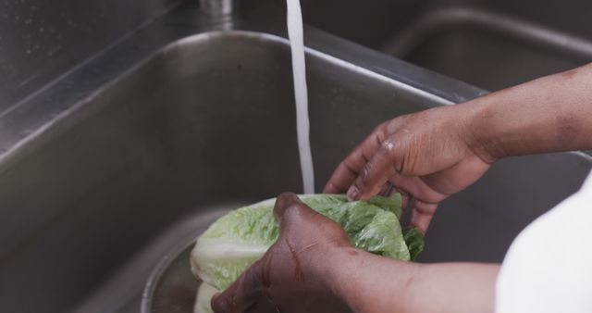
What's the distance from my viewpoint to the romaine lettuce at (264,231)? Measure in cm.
95.2 cm.
